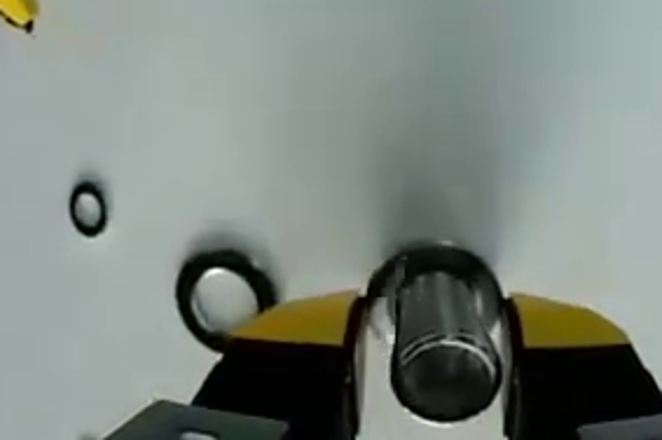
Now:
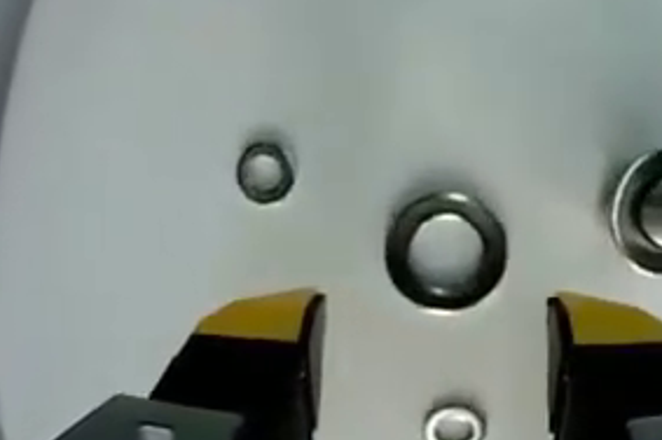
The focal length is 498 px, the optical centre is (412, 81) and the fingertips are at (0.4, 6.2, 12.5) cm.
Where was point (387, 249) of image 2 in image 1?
[177, 291]
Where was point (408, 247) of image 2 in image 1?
[192, 294]
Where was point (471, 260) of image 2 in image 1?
[246, 311]
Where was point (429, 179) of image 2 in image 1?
[215, 231]
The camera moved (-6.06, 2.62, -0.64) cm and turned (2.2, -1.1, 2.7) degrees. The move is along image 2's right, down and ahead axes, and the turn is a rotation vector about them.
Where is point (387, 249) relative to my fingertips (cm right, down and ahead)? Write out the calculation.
Match in image 1: (177, 291)
Lens distortion: too large to triangulate
Depth by eye ≈ 14.0 cm
Right of the camera ≈ -0.7 cm
Down from the camera ≈ 4.9 cm
Offset = (right, down, depth) - fingertips = (-0.7, 4.9, 14.0) - (0.4, 6.2, 12.5) = (-1.1, -1.3, 1.5) cm
If I closed now, would that point be between the fingertips? maybe
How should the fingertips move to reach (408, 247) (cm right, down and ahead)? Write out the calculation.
Match in image 1: (192, 294)
Lens distortion: too large to triangulate
Depth by eye ≈ 14.0 cm
Right of the camera ≈ -0.1 cm
Down from the camera ≈ 4.9 cm
Offset = (right, down, depth) - fingertips = (-0.1, 4.9, 14.0) - (0.4, 6.2, 12.5) = (-0.5, -1.3, 1.5) cm
If I closed now, would that point be between the fingertips? maybe
